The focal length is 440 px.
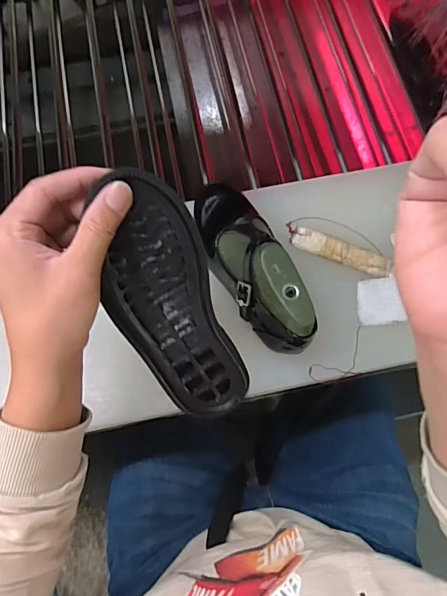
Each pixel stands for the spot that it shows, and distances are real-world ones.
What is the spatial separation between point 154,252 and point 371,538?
43.7 centimetres

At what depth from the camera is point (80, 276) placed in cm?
29.4

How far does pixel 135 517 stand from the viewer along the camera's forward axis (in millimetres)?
537

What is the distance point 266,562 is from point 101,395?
222 mm

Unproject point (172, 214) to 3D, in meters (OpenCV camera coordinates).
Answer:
(-0.037, -0.062, 0.324)

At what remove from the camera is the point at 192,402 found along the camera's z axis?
386mm

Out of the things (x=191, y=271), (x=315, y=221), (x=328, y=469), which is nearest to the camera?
(x=191, y=271)

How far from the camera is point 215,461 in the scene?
22.62 inches

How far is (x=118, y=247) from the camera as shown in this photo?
33.1cm

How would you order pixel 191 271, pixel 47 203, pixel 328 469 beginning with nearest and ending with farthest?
pixel 47 203 < pixel 191 271 < pixel 328 469

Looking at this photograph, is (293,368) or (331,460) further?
(331,460)

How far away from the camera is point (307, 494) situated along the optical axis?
561mm

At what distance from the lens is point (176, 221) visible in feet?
1.071

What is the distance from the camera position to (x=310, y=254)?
50.3 centimetres

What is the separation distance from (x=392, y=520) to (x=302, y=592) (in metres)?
0.275

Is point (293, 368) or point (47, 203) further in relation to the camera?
point (293, 368)

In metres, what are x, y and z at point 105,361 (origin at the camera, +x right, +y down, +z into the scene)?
(-0.126, 0.067, 0.466)

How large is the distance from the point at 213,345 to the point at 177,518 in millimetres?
280

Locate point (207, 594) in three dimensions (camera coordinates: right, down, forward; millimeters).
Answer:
(-13, 245, 362)

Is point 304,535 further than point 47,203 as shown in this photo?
Yes

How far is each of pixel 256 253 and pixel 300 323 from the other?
7.9 centimetres

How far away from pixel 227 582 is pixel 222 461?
0.210 metres

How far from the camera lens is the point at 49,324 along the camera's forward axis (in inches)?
11.29
